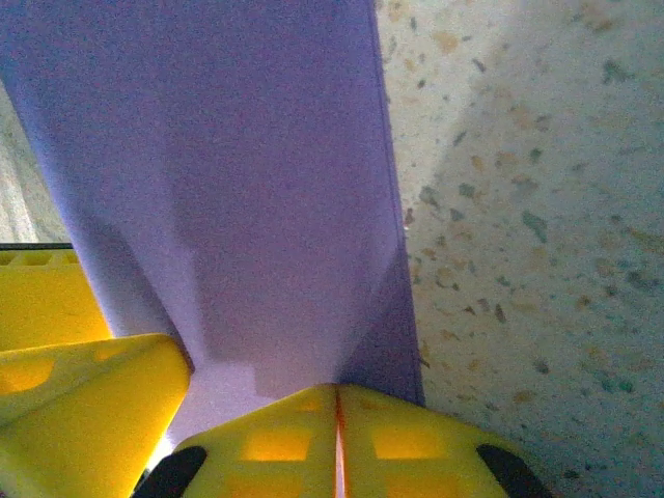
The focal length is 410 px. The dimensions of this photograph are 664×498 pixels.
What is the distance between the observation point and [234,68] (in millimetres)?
70

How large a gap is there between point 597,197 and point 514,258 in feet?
0.04

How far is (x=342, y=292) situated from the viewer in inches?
3.07

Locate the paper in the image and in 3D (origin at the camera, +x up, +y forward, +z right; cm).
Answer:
(239,187), at (1.3, 8.0, -1.9)

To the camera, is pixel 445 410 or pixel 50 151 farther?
pixel 50 151

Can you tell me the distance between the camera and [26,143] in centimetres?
19.7

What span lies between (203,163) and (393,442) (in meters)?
0.06

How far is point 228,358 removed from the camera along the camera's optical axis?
10.2 centimetres

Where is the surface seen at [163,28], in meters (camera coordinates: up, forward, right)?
(0.041, 0.074, -0.031)

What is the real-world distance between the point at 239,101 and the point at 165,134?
0.071 ft

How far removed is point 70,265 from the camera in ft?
0.40

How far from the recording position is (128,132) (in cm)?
8.9

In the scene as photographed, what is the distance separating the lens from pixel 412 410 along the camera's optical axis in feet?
0.24

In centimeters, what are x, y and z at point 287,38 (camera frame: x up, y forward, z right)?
(3.3, 6.3, -0.7)

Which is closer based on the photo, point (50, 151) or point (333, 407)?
point (333, 407)

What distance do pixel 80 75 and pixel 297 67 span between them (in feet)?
0.18

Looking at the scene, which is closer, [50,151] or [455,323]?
[455,323]

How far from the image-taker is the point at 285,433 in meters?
0.07
